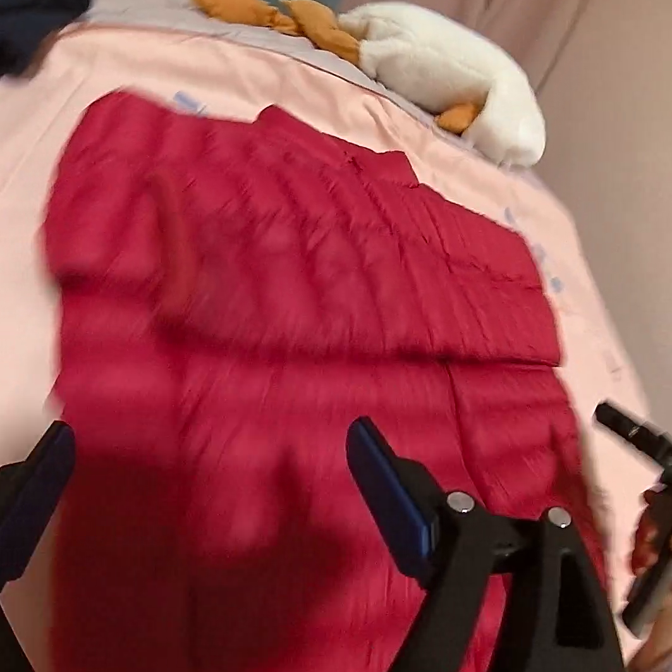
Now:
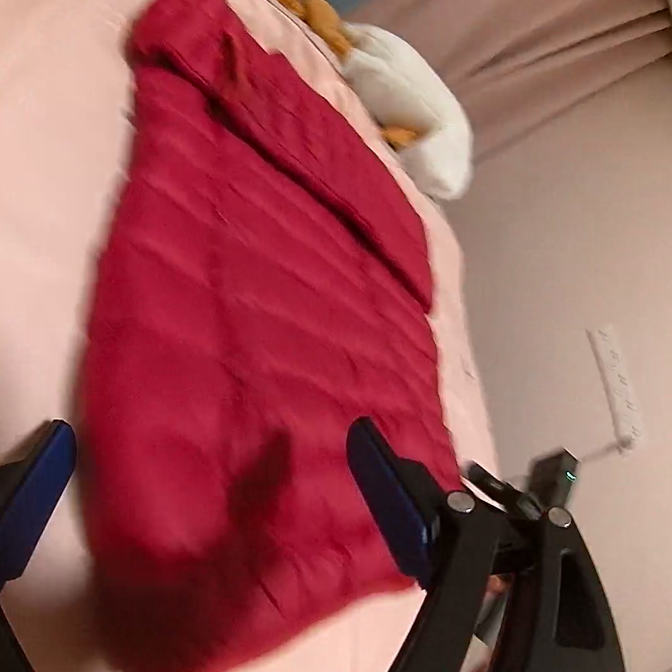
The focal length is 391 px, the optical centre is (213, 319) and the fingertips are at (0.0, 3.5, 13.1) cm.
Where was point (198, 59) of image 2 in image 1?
[122, 248]
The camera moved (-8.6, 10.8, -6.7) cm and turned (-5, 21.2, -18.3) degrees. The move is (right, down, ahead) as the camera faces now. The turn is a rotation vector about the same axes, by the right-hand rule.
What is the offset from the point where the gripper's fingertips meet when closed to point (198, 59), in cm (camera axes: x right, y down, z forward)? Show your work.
Match in image 1: (122, 248)
Lens distortion: noticeable, but triangulation still works here
Without the rotation = (122, 248) rotated by (5, -21.2, 18.3) degrees = (-15, 141)
Parallax in x = -15 - 198 = -213 px
Pixels from centre = -15 - 213 = -228 px
Depth = (focal length * move right - pixels from centre * move ahead) / parallax = (391 * (-8.6) - (-228) * (-6.7)) / (-213) = (-3362.6 - 1527.6) / (-213) = -4890.2 / (-213) = 23.0 cm
Right of the camera ~ -1.1 cm
Down from the camera ~ -18.3 cm
Offset = (right, down, depth) - fingertips = (-1.1, -18.3, 23.0) - (0.0, 3.5, 13.1) = (-1.1, -21.8, 9.9) cm
If I closed now, would that point be between the fingertips? no
